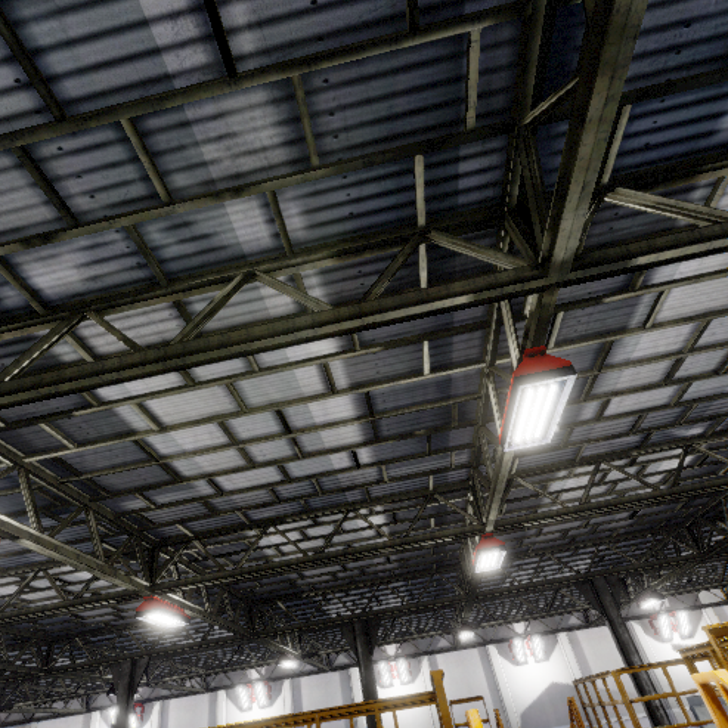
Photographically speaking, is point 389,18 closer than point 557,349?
Yes

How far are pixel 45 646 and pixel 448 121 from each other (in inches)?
911

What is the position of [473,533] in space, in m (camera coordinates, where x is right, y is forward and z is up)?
(2.26, 10.56, -3.54)

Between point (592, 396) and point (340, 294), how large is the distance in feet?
18.4

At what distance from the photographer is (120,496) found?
29.3 ft

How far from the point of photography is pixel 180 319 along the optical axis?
5.53 m

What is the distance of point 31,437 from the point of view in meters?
6.97

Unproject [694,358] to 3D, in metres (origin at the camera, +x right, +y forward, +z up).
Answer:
(5.49, 8.45, 0.15)

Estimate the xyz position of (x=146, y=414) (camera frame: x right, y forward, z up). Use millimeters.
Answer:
(-3276, 6920, -741)

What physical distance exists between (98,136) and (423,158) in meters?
2.86

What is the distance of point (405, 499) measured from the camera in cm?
1118

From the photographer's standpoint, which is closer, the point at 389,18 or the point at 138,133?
the point at 389,18

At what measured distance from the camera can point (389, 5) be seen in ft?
10.9

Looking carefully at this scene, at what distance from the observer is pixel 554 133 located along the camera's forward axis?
4483 millimetres

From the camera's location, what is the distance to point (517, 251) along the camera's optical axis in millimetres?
5661

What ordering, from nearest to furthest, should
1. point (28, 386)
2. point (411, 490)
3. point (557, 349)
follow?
1. point (28, 386)
2. point (557, 349)
3. point (411, 490)

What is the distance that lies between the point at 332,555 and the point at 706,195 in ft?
29.9

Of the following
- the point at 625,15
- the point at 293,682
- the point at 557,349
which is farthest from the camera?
the point at 293,682

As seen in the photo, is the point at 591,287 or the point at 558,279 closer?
the point at 558,279

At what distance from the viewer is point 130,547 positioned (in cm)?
1117

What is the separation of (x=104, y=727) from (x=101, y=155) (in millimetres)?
36597

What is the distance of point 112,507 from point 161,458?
2.39m

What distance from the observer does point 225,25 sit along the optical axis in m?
3.21
